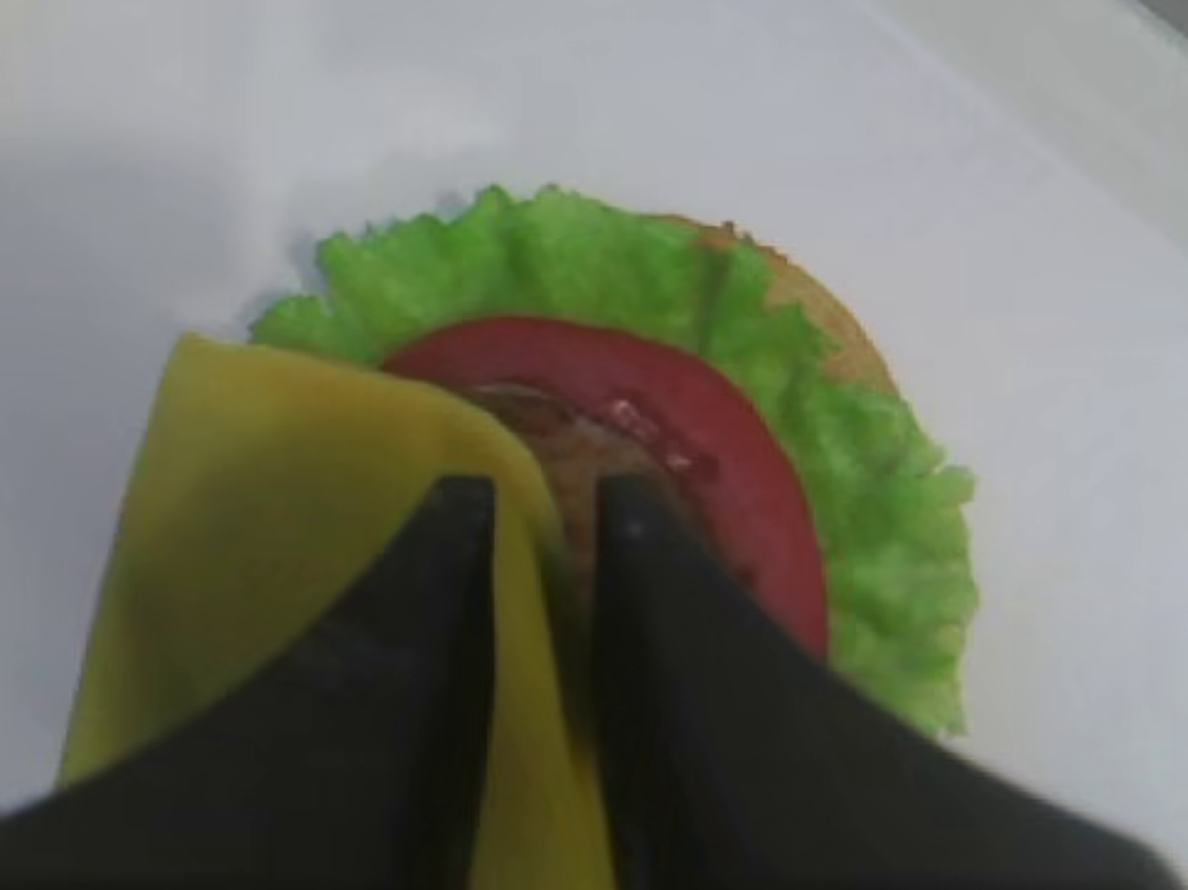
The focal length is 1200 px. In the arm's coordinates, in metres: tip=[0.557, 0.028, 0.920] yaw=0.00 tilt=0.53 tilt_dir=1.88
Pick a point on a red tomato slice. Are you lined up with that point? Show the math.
Red tomato slice: at (724, 441)
Where the gripper would land: (624, 527)
Error right in the picture ~ 0.018 m
Error up in the picture ~ 0.014 m
Picture right, in the arm's axes = (cos(yaw), sin(yaw)) = (cos(0.00), sin(0.00)) = (1.000, 0.000)
Picture up, in the arm's axes = (-sin(yaw), cos(yaw)) = (0.000, 1.000)
Move = error right * picture right + error up * picture up = 0.018 * (1.000, 0.000) + 0.014 * (0.000, 1.000) = (0.018, 0.014) m
Target = tip + move = (0.557, 0.028) + (0.018, 0.014) = (0.575, 0.042) m
Distance to move = sqrt(0.018**2 + 0.014**2) = 0.023 m
Lined up (within 0.02 m)? 0.023 >= 0.02, so no
